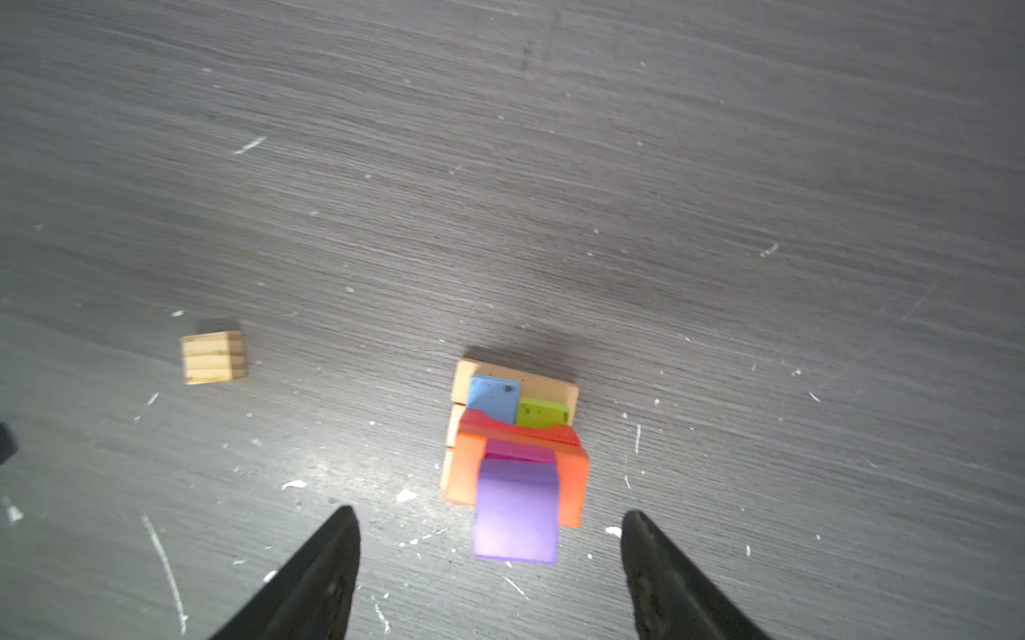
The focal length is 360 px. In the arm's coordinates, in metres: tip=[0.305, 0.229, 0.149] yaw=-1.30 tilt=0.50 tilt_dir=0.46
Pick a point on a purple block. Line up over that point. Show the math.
Purple block: pixel (516, 498)
Where the gripper would land: (500, 464)
Gap right in the image ~ 0.006 m
Gap up in the image ~ -0.010 m
Image right, in the arm's axes = (cos(yaw), sin(yaw)) = (cos(-1.30), sin(-1.30)) = (0.267, -0.964)
Image up, in the arm's axes = (-sin(yaw), cos(yaw)) = (0.964, 0.267)
Move = gap right * image right + gap up * image up = 0.006 * (0.267, -0.964) + (-0.010) * (0.964, 0.267) = (-0.008, -0.008) m
Goal = tip + move = (0.305, 0.229) + (-0.008, -0.008) = (0.297, 0.221) m
Length of the move = sqrt((-0.008)**2 + (-0.008)**2) = 0.011 m
Lined up before the move (within 0.02 m)? 0.011 < 0.02, so yes
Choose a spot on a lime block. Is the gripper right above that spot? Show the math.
Lime block: pixel (544, 414)
Where the gripper would land: (500, 464)
Gap right in the image ~ 0.019 m
Gap up in the image ~ 0.005 m
Image right, in the arm's axes = (cos(yaw), sin(yaw)) = (cos(-1.30), sin(-1.30)) = (0.267, -0.964)
Image up, in the arm's axes = (-sin(yaw), cos(yaw)) = (0.964, 0.267)
Move = gap right * image right + gap up * image up = 0.019 * (0.267, -0.964) + 0.005 * (0.964, 0.267) = (0.010, -0.017) m
Goal = tip + move = (0.305, 0.229) + (0.010, -0.017) = (0.315, 0.212) m
Length of the move = sqrt(0.010**2 + (-0.017)**2) = 0.01972 m
Lined up (within 0.02 m)? 0.01972 < 0.02, so yes
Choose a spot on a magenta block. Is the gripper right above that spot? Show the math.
Magenta block: pixel (518, 449)
Where the gripper would land: (500, 464)
Gap right in the image ~ 0.006 m
Gap up in the image ~ 0.003 m
Image right, in the arm's axes = (cos(yaw), sin(yaw)) = (cos(-1.30), sin(-1.30)) = (0.267, -0.964)
Image up, in the arm's axes = (-sin(yaw), cos(yaw)) = (0.964, 0.267)
Move = gap right * image right + gap up * image up = 0.006 * (0.267, -0.964) + 0.003 * (0.964, 0.267) = (0.004, -0.005) m
Goal = tip + move = (0.305, 0.229) + (0.004, -0.005) = (0.309, 0.224) m
Length of the move = sqrt(0.004**2 + (-0.005)**2) = 0.006 m
Lined up (within 0.02 m)? 0.006 < 0.02, so yes
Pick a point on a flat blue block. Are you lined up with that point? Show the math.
Flat blue block: pixel (493, 396)
Where the gripper would land: (500, 464)
Gap right in the image ~ -0.008 m
Gap up in the image ~ 0.015 m
Image right, in the arm's axes = (cos(yaw), sin(yaw)) = (cos(-1.30), sin(-1.30)) = (0.267, -0.964)
Image up, in the arm's axes = (-sin(yaw), cos(yaw)) = (0.964, 0.267)
Move = gap right * image right + gap up * image up = -0.008 * (0.267, -0.964) + 0.015 * (0.964, 0.267) = (0.012, 0.012) m
Goal = tip + move = (0.305, 0.229) + (0.012, 0.012) = (0.317, 0.241) m
Length of the move = sqrt(0.012**2 + 0.012**2) = 0.017 m
Lined up (within 0.02 m)? 0.017 < 0.02, so yes
